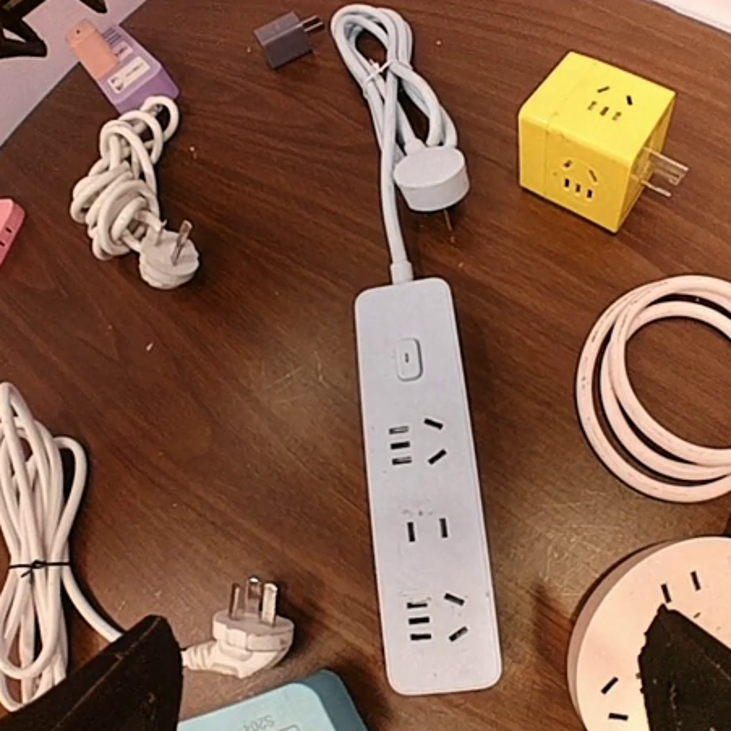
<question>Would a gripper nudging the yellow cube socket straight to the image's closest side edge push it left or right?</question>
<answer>Right</answer>
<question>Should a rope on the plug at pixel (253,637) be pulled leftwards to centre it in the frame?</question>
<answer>No</answer>
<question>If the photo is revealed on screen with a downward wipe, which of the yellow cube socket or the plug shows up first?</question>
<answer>The yellow cube socket</answer>
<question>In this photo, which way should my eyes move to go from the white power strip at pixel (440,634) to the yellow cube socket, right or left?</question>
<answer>Right</answer>
